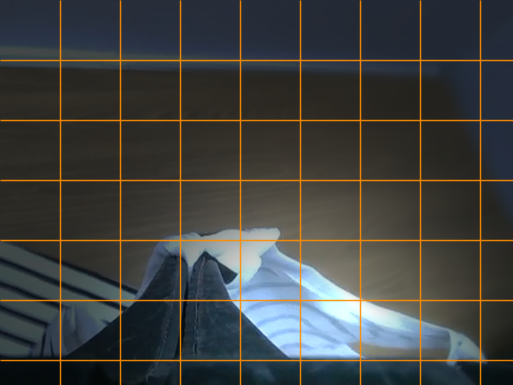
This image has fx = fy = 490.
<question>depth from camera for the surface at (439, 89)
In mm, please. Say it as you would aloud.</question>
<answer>seven hundred ninety-five millimetres</answer>
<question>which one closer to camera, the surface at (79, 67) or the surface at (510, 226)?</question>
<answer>the surface at (79, 67)</answer>
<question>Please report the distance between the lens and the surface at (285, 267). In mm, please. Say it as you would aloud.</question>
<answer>one hundred eighty-seven millimetres</answer>
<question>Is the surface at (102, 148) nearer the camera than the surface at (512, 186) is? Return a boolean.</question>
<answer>true</answer>
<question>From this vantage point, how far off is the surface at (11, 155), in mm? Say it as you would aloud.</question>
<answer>four hundred forty-one millimetres</answer>
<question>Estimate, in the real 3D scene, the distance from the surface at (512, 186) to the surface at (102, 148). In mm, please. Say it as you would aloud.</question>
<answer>six hundred four millimetres</answer>
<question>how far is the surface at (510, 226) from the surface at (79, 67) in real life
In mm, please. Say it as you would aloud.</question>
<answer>six hundred nineteen millimetres</answer>
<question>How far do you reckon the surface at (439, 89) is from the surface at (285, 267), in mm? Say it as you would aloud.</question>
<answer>six hundred ninety-two millimetres</answer>
